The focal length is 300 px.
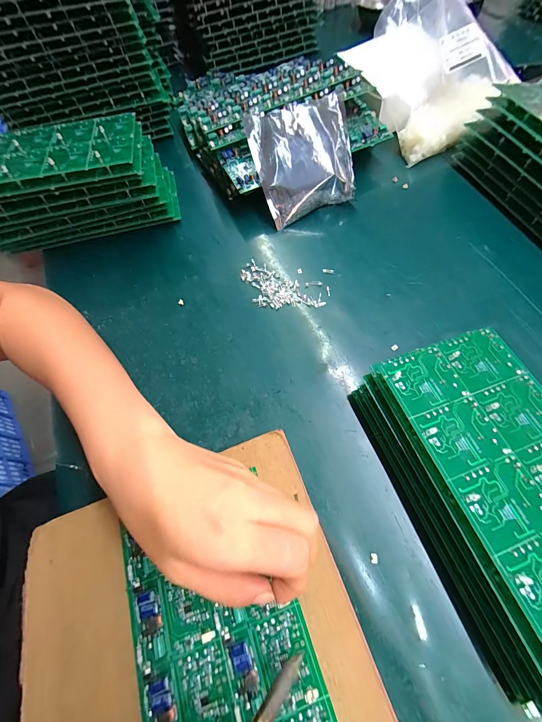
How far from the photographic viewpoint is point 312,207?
396mm

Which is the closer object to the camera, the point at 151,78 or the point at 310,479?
the point at 310,479

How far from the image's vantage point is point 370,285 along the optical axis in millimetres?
343

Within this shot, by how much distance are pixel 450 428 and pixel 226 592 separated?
178 millimetres

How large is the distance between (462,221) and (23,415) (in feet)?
4.57

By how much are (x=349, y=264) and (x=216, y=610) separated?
0.35 metres

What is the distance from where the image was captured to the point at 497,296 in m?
0.32

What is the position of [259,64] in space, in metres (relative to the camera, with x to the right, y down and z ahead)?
(-0.023, -0.579, 0.591)

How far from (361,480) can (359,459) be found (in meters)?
0.02

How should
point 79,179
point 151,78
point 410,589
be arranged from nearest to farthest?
point 410,589 → point 79,179 → point 151,78

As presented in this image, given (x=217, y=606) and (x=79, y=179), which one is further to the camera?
(x=79, y=179)

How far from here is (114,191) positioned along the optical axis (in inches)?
13.16

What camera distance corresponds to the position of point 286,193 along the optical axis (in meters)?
0.38

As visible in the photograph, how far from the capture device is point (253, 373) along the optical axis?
0.989 feet

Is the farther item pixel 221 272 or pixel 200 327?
pixel 221 272

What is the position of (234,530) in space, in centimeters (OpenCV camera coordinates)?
(-1.8, 8.4, 15.0)

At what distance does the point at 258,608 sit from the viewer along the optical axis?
0.641 feet

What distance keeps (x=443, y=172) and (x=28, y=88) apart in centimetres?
57.6

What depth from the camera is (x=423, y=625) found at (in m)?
0.21

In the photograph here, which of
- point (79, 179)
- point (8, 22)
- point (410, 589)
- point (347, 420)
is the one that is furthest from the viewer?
point (8, 22)

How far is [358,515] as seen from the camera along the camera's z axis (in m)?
0.24

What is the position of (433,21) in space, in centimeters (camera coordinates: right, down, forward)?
(21.5, -44.8, 39.9)

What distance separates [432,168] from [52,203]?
50.0 cm
